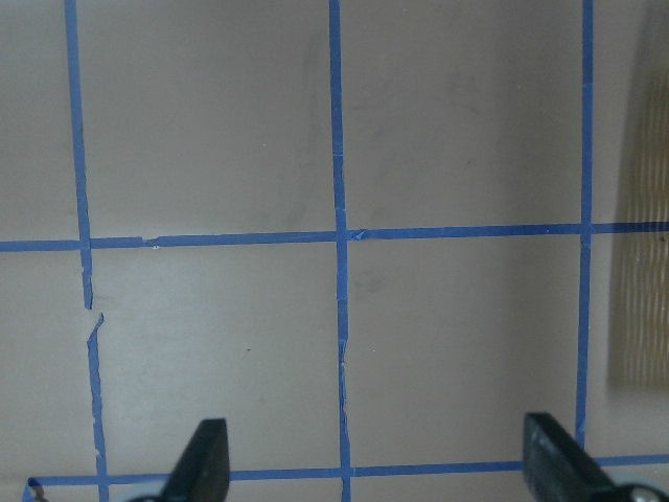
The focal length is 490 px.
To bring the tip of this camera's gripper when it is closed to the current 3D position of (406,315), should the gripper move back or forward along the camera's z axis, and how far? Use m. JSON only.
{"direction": "forward", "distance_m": 0.316}

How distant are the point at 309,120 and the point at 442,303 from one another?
21.7cm

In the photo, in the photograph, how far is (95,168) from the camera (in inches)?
17.96

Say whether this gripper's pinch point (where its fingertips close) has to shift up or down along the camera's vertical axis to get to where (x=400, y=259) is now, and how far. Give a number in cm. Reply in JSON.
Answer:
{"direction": "up", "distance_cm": 4.9}

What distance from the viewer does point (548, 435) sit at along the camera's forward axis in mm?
129

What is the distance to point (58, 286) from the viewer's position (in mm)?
467

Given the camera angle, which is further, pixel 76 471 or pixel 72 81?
pixel 76 471

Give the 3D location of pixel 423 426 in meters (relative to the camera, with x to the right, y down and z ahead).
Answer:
(0.087, 0.176, 0.488)

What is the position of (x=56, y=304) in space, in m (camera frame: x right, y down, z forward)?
(-0.270, 0.052, 0.468)

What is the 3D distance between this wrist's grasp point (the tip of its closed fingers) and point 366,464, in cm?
36.7

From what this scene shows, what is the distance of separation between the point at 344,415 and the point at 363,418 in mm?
19

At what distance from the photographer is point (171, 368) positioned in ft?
1.566

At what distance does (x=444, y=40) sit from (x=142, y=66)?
28.0 centimetres

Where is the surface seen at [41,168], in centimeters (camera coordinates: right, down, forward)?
(-27.7, -7.7, 45.5)

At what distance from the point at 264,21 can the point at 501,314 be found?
357 millimetres

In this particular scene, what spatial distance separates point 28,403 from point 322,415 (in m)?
0.290

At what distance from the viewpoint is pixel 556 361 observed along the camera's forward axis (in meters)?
0.484

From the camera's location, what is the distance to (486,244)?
47.1 cm

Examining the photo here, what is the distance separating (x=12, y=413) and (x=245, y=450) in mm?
233

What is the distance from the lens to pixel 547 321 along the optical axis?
1.574ft

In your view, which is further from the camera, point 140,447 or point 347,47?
point 140,447

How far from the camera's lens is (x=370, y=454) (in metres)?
0.490

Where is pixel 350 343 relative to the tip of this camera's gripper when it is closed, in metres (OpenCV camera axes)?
(0.002, 0.033, 0.318)

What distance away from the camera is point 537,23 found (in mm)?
450
